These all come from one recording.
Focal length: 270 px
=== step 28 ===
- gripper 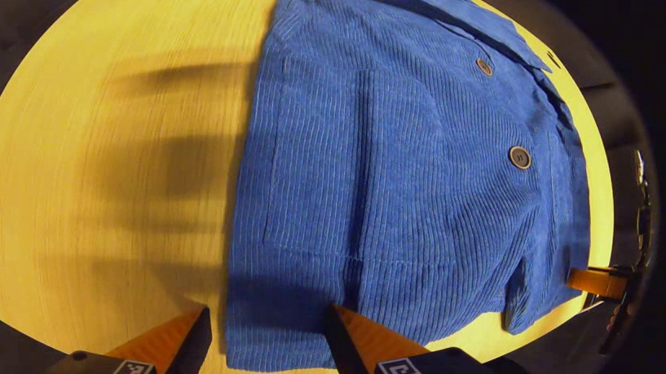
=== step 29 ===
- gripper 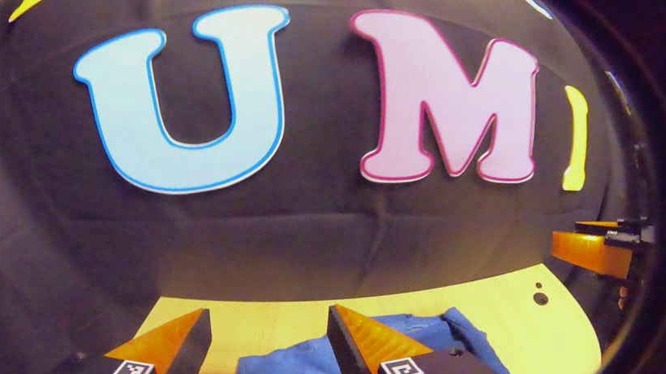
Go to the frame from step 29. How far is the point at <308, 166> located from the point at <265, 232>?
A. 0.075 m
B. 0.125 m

B.

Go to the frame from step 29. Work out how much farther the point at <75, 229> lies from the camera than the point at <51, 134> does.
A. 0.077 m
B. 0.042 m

A.

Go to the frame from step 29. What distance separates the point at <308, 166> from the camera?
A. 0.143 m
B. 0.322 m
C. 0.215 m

B.

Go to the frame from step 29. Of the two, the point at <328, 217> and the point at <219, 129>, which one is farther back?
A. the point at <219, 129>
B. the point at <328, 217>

B.

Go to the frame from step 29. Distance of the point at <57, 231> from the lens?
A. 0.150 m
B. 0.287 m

B.

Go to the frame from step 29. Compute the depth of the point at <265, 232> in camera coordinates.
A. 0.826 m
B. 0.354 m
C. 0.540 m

B.

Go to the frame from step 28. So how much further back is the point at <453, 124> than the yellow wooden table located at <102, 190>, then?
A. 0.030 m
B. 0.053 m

B.

